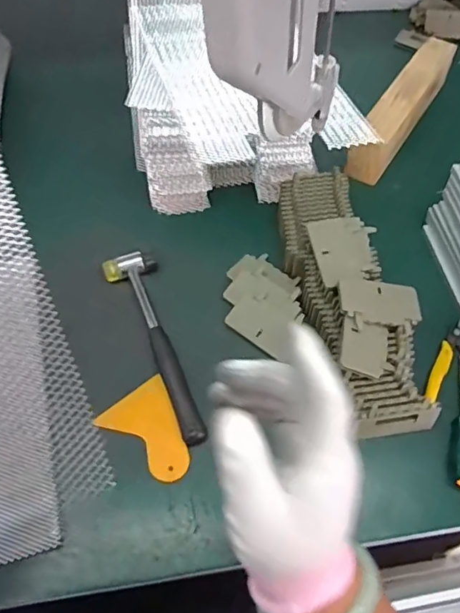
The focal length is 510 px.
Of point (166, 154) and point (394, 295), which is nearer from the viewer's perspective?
point (394, 295)

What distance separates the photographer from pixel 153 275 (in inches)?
23.73

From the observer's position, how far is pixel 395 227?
652 millimetres

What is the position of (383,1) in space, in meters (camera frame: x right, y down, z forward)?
(0.280, -0.553, 0.915)

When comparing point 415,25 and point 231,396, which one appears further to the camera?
point 415,25

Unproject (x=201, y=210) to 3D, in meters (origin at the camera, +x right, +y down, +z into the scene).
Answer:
(-0.036, -0.124, 0.662)

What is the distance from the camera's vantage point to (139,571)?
436 mm

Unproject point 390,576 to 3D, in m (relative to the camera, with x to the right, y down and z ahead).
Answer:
(0.182, 0.306, 0.554)

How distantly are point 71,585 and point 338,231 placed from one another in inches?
16.62

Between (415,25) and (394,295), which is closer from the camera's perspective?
(394,295)

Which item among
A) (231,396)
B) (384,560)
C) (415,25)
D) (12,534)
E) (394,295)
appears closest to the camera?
(231,396)

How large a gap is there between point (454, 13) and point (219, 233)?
632mm

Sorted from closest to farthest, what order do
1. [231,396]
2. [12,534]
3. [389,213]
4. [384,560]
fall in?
1. [231,396]
2. [12,534]
3. [384,560]
4. [389,213]

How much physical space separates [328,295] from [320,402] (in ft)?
0.965

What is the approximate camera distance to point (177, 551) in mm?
443

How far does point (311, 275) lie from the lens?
55.1 centimetres

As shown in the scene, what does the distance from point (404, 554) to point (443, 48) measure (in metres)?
0.704

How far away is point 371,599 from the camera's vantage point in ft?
0.890

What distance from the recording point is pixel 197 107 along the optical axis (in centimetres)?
53.5

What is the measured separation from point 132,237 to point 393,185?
36.0cm

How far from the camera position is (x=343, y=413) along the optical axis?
24.2 cm

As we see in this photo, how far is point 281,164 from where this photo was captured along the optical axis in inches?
24.70

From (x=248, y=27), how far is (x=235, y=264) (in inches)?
17.15
